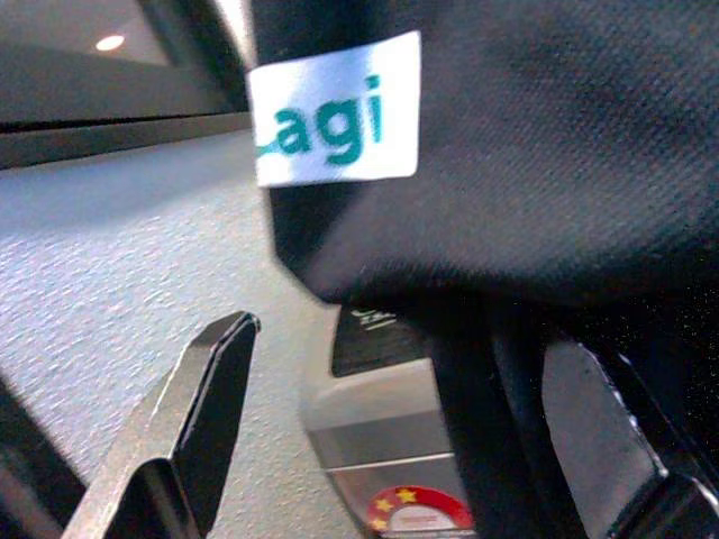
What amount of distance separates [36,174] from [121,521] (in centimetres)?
33.6

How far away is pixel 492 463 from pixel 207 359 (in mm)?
73

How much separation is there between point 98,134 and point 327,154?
0.363m

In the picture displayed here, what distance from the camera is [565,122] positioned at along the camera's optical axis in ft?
0.235

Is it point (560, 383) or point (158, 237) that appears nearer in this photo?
point (560, 383)

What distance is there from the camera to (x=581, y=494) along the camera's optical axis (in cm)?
8.2

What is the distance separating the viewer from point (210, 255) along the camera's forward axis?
47.5 centimetres

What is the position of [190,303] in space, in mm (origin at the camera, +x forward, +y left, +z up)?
(423, 154, -33)

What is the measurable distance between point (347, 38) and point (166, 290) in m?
0.360

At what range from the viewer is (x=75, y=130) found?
1.175 feet

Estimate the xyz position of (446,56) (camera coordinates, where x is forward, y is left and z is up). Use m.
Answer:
(0.081, -0.016, 0.037)

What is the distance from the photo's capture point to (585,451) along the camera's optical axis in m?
0.081

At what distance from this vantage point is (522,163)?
0.074 m

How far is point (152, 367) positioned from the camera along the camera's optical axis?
0.360 metres

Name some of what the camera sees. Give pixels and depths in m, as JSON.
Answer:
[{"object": "small white label", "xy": [335, 107], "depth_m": 0.093}]

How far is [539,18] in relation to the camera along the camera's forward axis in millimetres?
71

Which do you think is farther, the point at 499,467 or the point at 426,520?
the point at 426,520

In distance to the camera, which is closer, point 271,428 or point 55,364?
point 55,364
